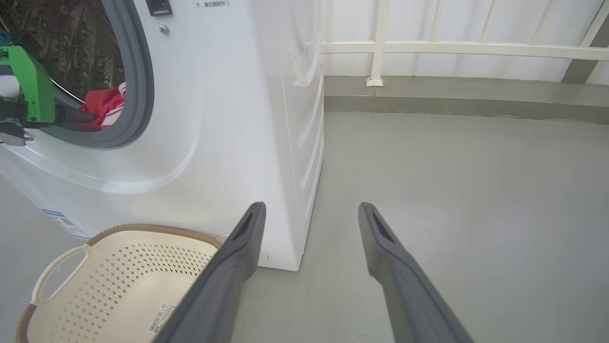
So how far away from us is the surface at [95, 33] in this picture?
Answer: 55.4 centimeters
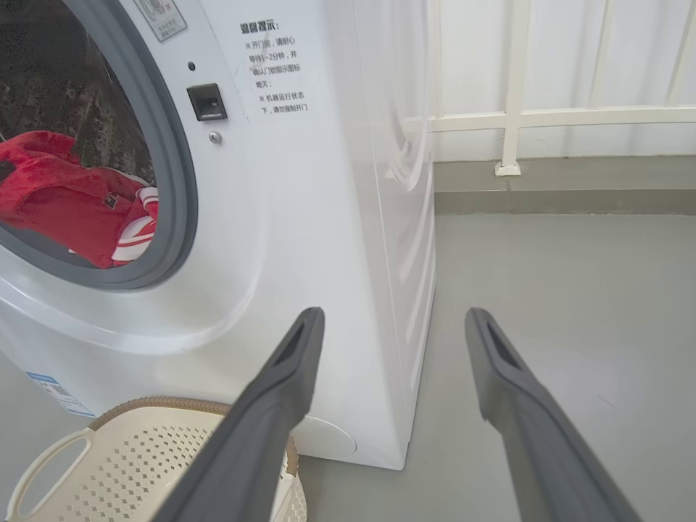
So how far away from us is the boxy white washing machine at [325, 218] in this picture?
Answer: 25.4 centimeters
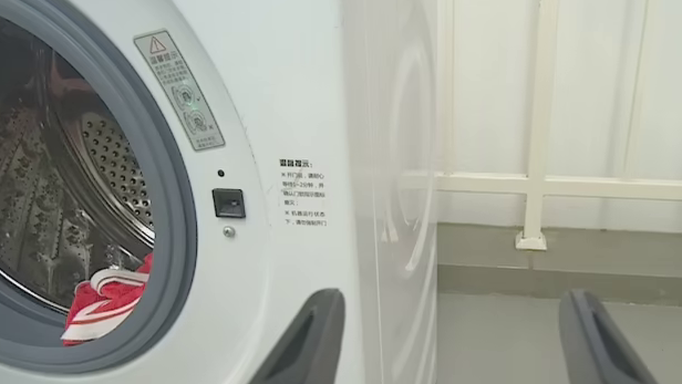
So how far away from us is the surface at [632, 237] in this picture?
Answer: 129.3 centimeters
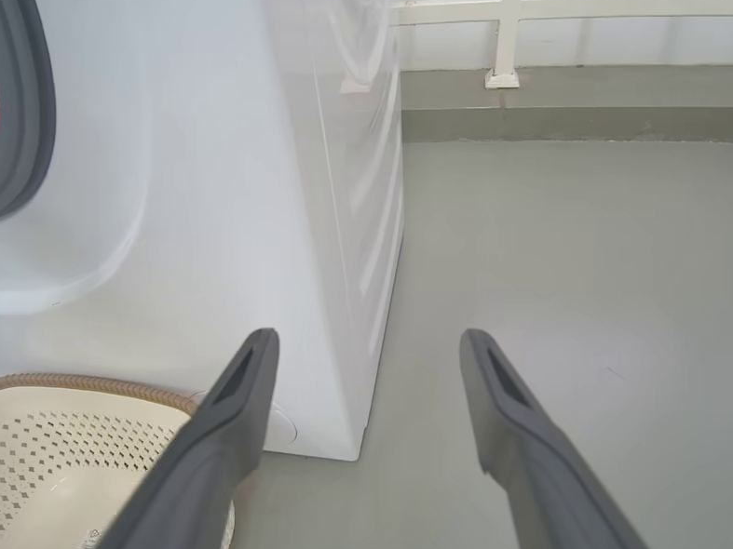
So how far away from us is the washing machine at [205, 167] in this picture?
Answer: 25.2 centimeters
